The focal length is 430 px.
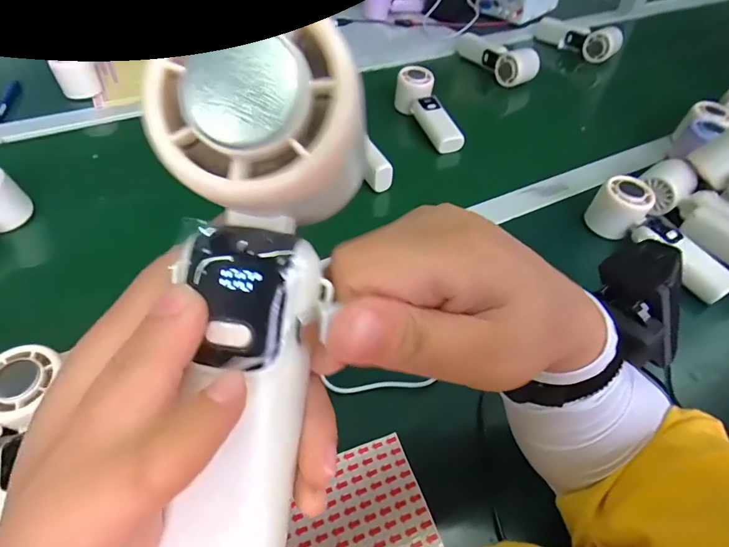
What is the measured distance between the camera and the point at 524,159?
2.801ft

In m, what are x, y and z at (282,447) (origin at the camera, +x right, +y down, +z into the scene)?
(-0.025, 0.053, 0.129)

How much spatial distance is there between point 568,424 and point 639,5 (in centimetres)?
131.4

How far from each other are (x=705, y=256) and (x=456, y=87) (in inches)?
24.42

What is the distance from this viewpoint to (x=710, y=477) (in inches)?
8.28

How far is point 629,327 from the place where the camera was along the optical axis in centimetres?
20.4

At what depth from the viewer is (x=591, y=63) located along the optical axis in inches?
35.44

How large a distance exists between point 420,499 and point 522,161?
725 mm

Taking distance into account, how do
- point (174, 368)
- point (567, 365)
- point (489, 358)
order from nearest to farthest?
point (174, 368)
point (489, 358)
point (567, 365)

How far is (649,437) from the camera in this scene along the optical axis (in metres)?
0.253

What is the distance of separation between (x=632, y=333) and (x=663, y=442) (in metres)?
0.091

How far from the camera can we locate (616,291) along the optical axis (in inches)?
8.44

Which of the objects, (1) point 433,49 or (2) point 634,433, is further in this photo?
(1) point 433,49

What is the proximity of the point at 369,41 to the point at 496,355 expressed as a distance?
2.919ft

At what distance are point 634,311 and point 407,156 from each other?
1.754 feet

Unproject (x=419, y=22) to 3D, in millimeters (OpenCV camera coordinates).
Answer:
(123, -563, 958)

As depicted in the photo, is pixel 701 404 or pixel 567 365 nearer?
pixel 567 365

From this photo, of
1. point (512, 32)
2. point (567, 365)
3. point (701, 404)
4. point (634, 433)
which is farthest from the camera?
point (512, 32)

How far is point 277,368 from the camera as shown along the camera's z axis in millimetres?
121

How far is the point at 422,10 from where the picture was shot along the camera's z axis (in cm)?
100.3

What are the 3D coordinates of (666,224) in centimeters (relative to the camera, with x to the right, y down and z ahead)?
(34.2, -5.6, 48.5)

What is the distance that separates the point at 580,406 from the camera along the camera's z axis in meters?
0.216

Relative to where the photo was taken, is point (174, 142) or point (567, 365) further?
point (567, 365)
